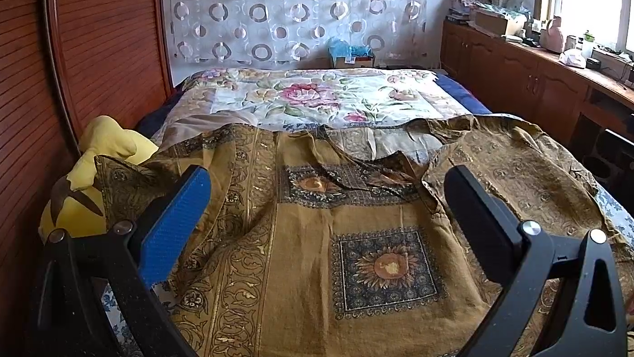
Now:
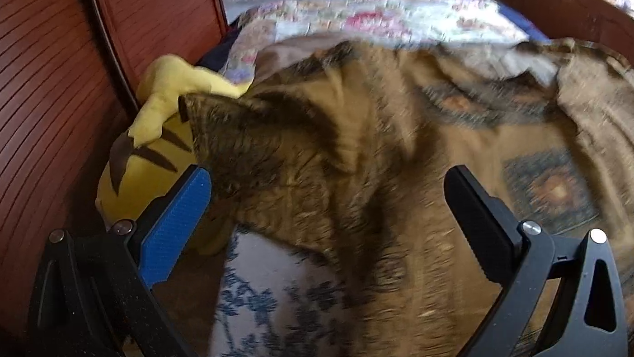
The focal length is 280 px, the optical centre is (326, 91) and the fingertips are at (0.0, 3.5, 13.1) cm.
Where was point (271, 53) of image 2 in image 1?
[173, 128]
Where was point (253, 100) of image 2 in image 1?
[142, 167]
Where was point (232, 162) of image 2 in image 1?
[126, 210]
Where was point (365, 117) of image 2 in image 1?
[219, 190]
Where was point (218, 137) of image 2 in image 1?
[119, 191]
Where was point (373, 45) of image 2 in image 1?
[253, 128]
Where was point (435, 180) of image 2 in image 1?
[249, 244]
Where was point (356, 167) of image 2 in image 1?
[204, 226]
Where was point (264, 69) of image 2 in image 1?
[165, 142]
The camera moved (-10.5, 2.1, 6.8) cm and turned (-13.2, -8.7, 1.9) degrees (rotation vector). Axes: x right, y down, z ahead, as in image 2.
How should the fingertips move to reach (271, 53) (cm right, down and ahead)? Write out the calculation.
Match in image 1: (173, 128)
Lens distortion: too large to triangulate
Depth by eye ≈ 35.4 cm
Right of the camera = (x - centre x) × depth / focal length = (271 - 326) × 35.4 / 280 = -7.0 cm
Down from the camera = (y - centre y) × depth / focal length = (53 - 91) × 35.4 / 280 = -4.8 cm
From the fingertips = (right, down, depth) - fingertips = (-7.0, -4.8, 35.4) - (0.0, 3.5, 13.1) = (-7.0, -8.3, 22.3) cm
Would the fingertips close on that exact spot? no
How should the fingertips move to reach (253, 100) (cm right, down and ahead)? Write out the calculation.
Match in image 1: (142, 167)
Lens distortion: too large to triangulate
Depth by eye ≈ 25.6 cm
Right of the camera = (x - centre x) × depth / focal length = (253 - 326) × 25.6 / 280 = -6.7 cm
Down from the camera = (y - centre y) × depth / focal length = (100 - 91) × 25.6 / 280 = 0.8 cm
From the fingertips = (right, down, depth) - fingertips = (-6.7, 0.8, 25.6) - (0.0, 3.5, 13.1) = (-6.7, -2.7, 12.5) cm
Would the fingertips close on that exact spot? no
